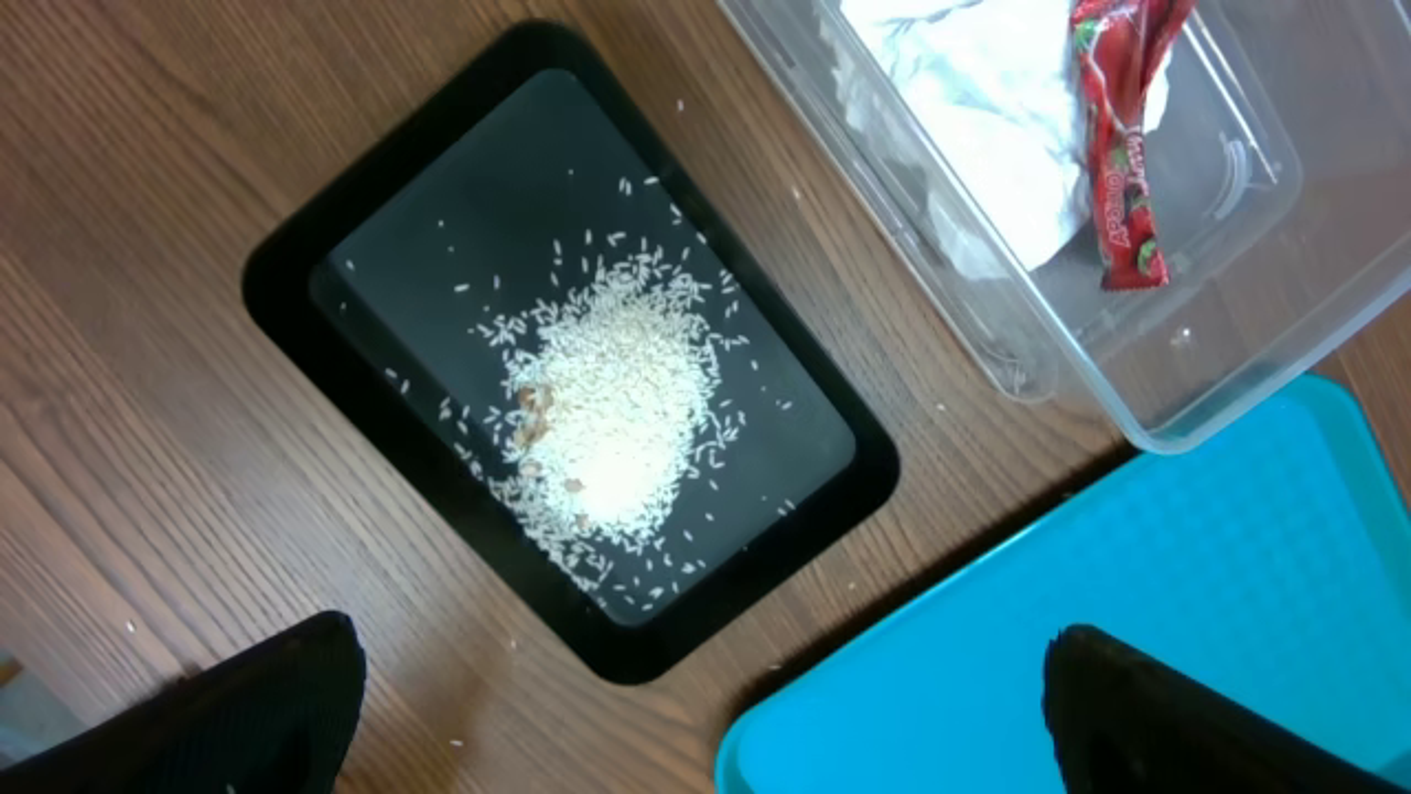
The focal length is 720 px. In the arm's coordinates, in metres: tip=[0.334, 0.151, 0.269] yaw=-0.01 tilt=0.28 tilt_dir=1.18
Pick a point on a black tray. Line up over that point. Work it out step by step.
Black tray: pixel (488, 186)
Spot straight below the gripper: (650, 363)
Offset right in the picture ~ -0.077 m
Offset up in the picture ~ 0.085 m
Picture right, in the arm's axes = (cos(yaw), sin(yaw)) = (cos(-0.01), sin(-0.01)) = (1.000, -0.010)
Picture up, in the arm's axes = (-sin(yaw), cos(yaw)) = (0.010, 1.000)
Move = offset right * picture right + offset up * picture up = -0.077 * (1.000, -0.010) + 0.085 * (0.010, 1.000) = (-0.076, 0.086) m
Target = tip + move = (0.334, 0.151) + (-0.076, 0.086) = (0.258, 0.237) m
Distance to move = sqrt((-0.076)**2 + 0.086**2) = 0.115 m
Lined up to begin with (within 0.02 m)? 0.115 >= 0.02, so no
